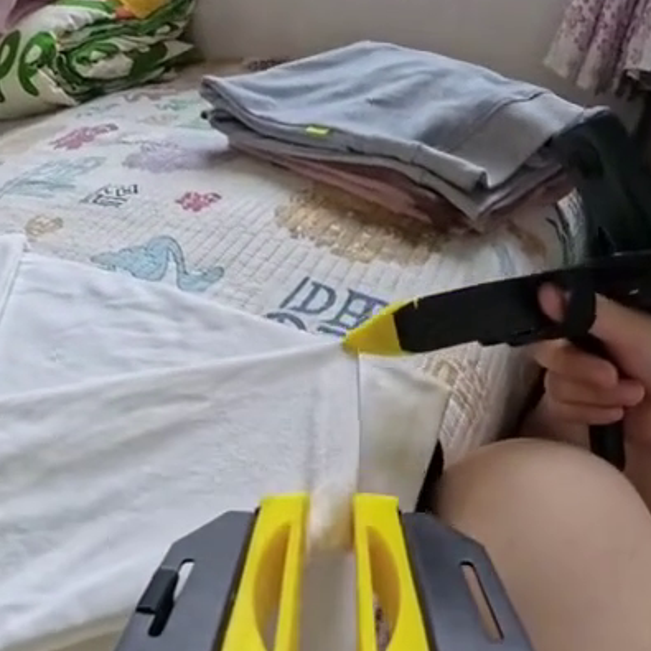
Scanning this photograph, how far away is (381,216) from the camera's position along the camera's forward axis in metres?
0.531

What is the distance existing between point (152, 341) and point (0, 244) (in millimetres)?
246

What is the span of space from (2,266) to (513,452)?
45.2 cm

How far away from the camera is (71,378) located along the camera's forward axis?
288mm

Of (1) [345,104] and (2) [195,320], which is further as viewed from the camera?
(1) [345,104]

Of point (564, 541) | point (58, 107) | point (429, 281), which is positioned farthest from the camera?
point (58, 107)

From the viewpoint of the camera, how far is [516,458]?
0.749 ft

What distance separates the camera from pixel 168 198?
1.817 ft

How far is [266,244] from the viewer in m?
0.465

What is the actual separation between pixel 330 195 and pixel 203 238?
0.558ft

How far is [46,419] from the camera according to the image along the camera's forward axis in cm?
24.5

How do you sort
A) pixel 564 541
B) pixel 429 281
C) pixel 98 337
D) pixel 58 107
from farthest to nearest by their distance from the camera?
pixel 58 107 > pixel 429 281 > pixel 98 337 > pixel 564 541

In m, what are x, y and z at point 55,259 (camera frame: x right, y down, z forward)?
(-0.251, -0.078, 0.408)

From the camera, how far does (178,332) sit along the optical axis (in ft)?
1.077

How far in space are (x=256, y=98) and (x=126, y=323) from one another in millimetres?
434

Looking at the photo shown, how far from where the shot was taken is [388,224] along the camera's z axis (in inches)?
20.37

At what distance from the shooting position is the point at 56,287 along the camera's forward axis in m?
0.373

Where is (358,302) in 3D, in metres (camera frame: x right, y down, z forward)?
(0.028, -0.020, 0.400)

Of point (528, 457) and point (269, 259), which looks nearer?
point (528, 457)

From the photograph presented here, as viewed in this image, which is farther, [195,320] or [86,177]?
[86,177]

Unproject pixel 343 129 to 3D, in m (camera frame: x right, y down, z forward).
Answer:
(0.020, -0.232, 0.539)

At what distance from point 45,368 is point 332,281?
245mm

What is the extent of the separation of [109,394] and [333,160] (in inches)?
16.33
